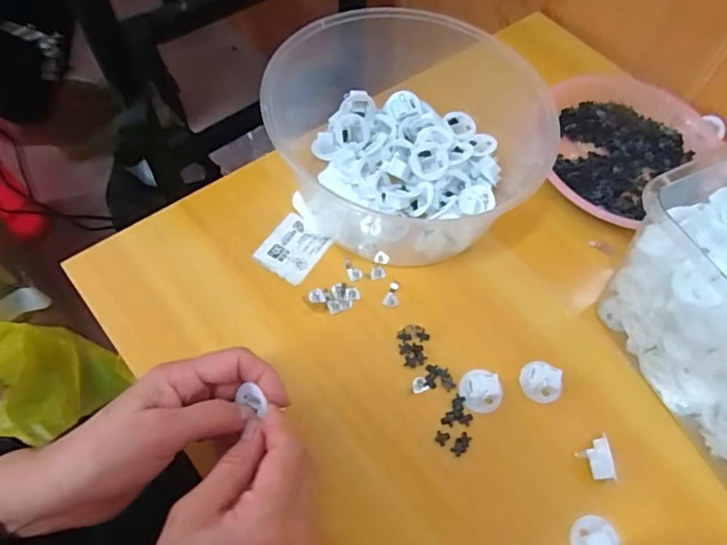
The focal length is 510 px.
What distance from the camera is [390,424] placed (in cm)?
37.3

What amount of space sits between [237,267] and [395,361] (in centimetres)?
15.5

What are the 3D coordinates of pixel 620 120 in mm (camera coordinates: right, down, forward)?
(269, -159, 513)

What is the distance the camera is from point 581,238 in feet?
1.49

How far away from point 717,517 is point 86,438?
412 mm

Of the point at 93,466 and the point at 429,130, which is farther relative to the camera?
the point at 429,130

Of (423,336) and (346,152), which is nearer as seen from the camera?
(423,336)

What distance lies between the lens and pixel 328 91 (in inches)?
24.46

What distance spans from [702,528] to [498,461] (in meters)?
0.15

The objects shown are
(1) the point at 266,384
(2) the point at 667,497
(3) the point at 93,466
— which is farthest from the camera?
(2) the point at 667,497

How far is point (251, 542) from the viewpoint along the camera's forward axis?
0.790 ft

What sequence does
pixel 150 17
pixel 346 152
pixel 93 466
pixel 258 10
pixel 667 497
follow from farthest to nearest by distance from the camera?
1. pixel 258 10
2. pixel 150 17
3. pixel 346 152
4. pixel 667 497
5. pixel 93 466

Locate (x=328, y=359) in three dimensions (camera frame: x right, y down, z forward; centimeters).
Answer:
(-2.6, 6.7, 39.8)

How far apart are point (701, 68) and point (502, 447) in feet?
1.54

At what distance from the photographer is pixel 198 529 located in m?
0.26

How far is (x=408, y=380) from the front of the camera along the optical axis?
388 mm

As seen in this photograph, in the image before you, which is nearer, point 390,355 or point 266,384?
point 266,384

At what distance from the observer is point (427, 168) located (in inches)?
17.99

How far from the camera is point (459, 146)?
0.47 m

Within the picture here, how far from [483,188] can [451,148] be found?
0.154ft

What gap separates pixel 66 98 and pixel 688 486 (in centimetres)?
133.1

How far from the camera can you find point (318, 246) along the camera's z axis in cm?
44.4

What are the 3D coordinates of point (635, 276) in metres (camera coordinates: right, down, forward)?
(0.196, 0.003, 0.352)
